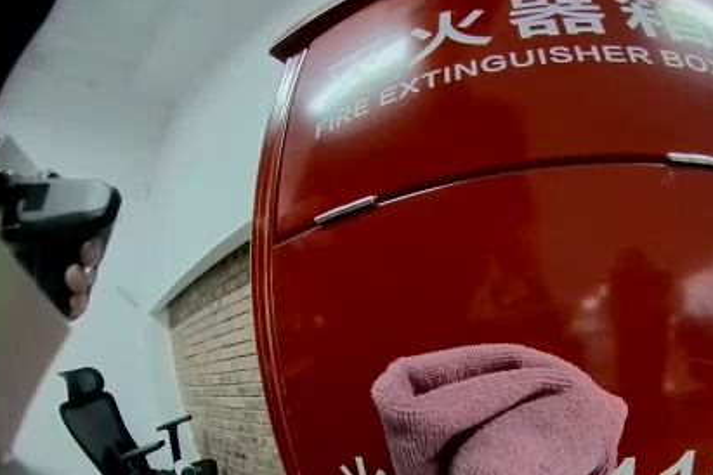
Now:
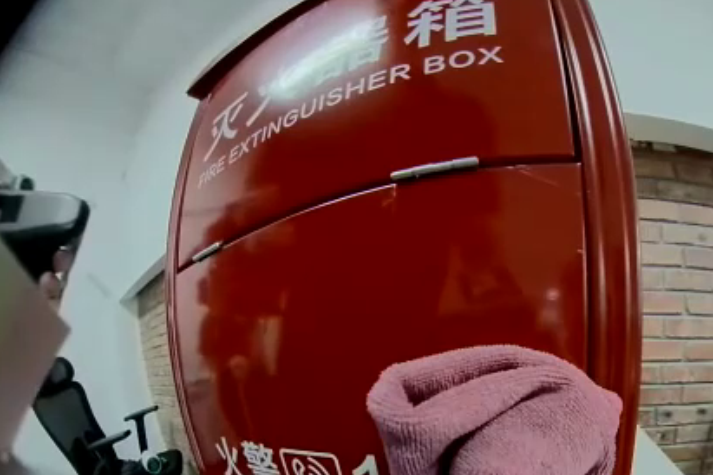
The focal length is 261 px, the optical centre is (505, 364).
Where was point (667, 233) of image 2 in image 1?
out of view
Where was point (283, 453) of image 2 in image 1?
out of view
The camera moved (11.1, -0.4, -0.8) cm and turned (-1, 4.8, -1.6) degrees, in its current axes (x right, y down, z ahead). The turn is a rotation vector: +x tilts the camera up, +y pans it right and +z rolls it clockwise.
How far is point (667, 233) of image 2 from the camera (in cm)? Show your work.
Same point in image 1: out of view, so can't triangulate
Depth by eye ≈ 53.8 cm
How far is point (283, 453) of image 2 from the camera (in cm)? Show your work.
Same point in image 1: out of view, so can't triangulate
Depth by eye ≈ 12.2 cm
